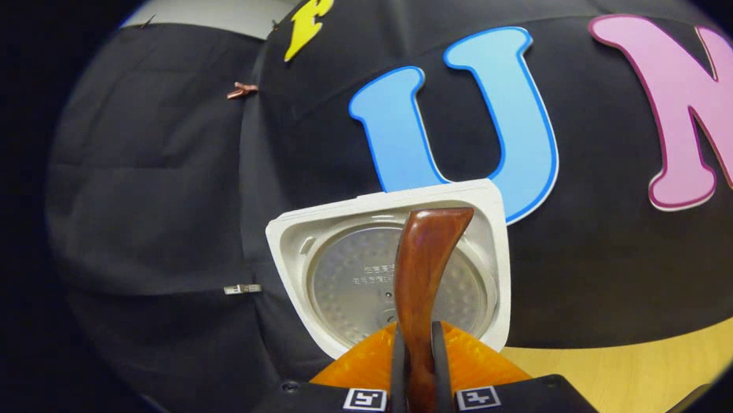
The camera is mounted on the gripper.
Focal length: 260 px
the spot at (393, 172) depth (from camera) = 15.4 in
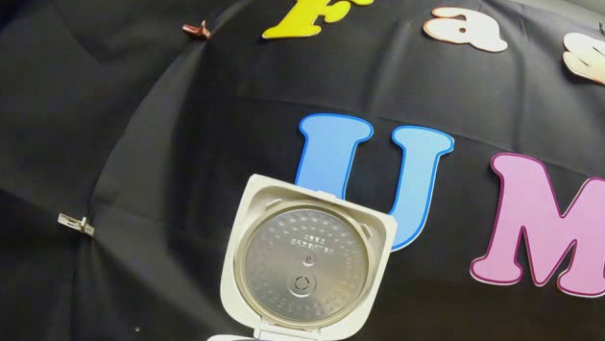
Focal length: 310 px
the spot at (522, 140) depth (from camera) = 21.1 in
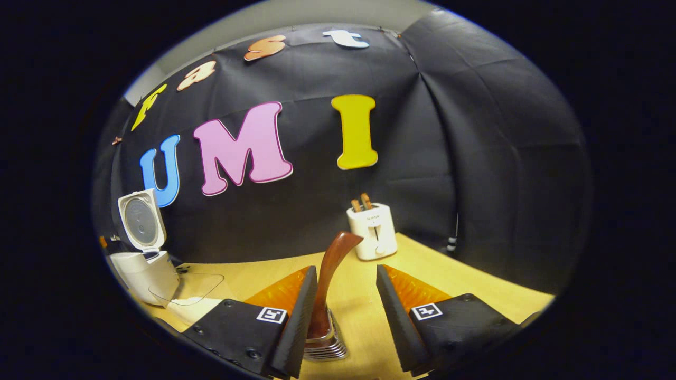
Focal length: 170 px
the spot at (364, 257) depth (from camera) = 18.6 in
